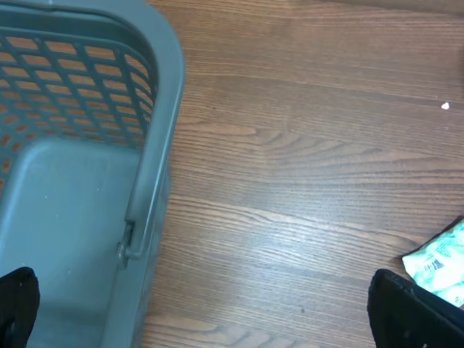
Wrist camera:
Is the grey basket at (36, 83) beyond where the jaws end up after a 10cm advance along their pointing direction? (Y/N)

Y

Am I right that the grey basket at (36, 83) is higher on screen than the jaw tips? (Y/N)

Y

